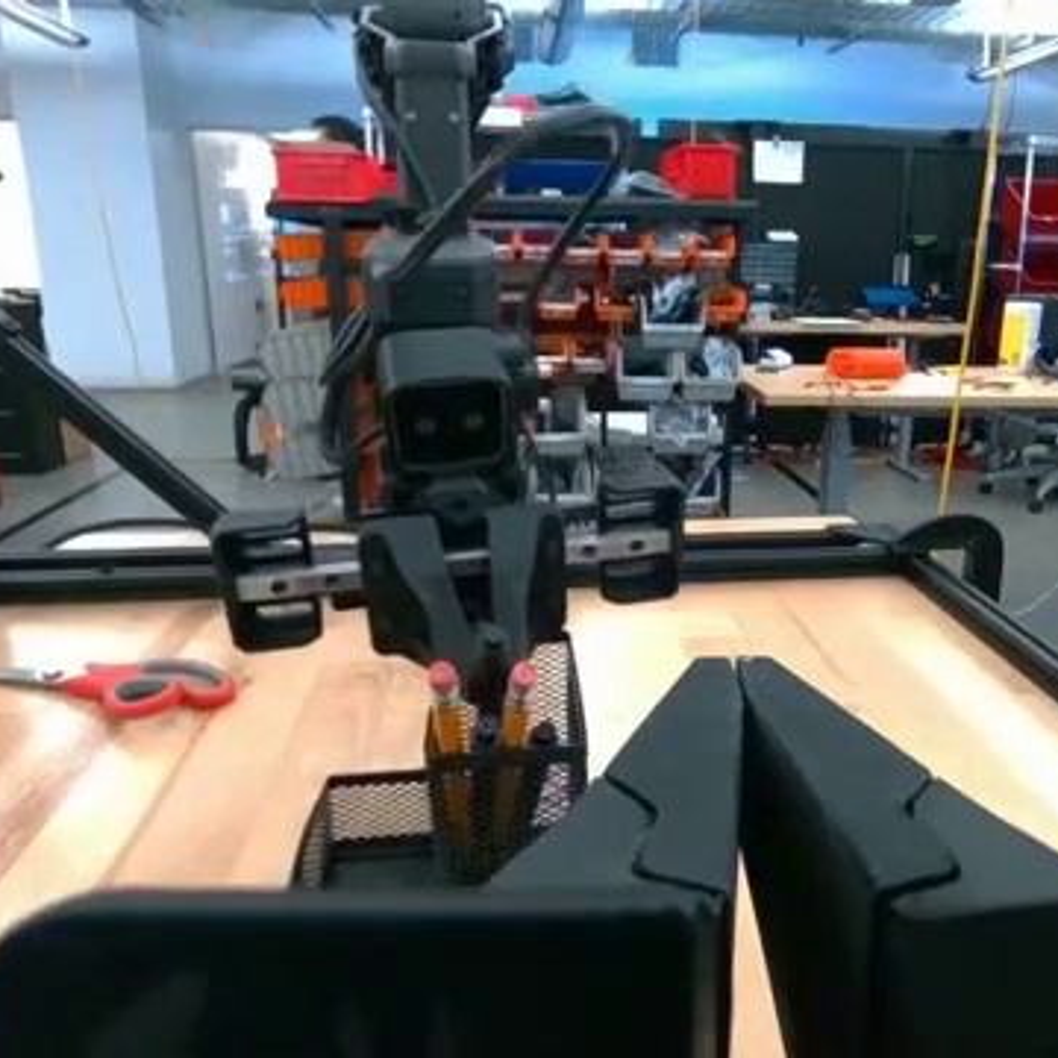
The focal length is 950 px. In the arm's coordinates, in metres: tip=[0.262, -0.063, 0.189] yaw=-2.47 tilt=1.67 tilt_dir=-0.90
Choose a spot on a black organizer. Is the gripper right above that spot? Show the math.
Black organizer: pixel (374, 841)
Going straight down, the gripper lands: below the image
Gap right in the image ≈ -0.119 m
Gap up in the image ≈ 0.257 m
Image right, in the arm's axes = (cos(yaw), sin(yaw)) = (cos(-2.47), sin(-2.47)) = (-0.783, -0.622)
Image up, in the arm's axes = (-sin(yaw), cos(yaw)) = (0.622, -0.783)
Move = gap right × image right + gap up × image up = -0.119 × (-0.783, -0.622) + 0.257 × (0.622, -0.783) = (0.253, -0.127) m
Target = tip + move = (0.262, -0.063) + (0.253, -0.127) = (0.515, -0.190) m
Length of the move = √(0.253² + (-0.127)²) = 0.283 m
Lined up (within 0.02 m)? 0.283 ≥ 0.02, so no
